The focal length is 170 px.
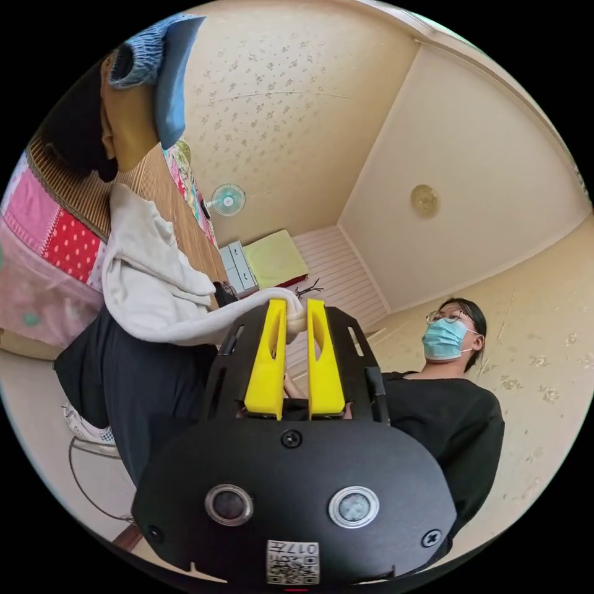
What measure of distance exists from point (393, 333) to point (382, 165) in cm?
253.4

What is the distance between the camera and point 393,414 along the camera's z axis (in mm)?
252

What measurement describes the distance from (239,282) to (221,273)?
1236 mm

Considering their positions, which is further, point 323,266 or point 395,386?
point 323,266

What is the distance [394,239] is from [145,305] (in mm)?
3253

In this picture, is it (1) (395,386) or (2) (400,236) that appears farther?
(2) (400,236)

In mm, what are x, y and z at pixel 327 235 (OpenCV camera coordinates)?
(601, -1499, 3683)

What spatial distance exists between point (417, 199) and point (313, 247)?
218.3 centimetres

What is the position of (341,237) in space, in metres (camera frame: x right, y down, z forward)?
(0.936, -1.475, 3.736)

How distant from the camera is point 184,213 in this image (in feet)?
2.929

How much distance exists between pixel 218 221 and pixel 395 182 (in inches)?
107.57

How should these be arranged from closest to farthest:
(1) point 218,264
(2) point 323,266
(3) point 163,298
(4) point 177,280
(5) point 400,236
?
(3) point 163,298, (4) point 177,280, (1) point 218,264, (5) point 400,236, (2) point 323,266

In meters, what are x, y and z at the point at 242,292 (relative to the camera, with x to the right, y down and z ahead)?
(-0.906, -0.170, 2.683)

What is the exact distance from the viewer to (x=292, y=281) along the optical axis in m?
3.130

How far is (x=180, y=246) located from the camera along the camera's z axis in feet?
2.283

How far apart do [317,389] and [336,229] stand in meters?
4.166

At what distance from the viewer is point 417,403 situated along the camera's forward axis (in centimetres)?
25.5

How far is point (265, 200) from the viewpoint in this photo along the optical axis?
91.21 inches

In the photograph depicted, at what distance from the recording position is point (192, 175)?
1345 millimetres

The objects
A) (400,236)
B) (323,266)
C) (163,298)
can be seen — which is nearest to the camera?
(163,298)

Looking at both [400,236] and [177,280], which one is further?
[400,236]

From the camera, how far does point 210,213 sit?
1.823 meters

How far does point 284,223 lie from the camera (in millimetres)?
3035
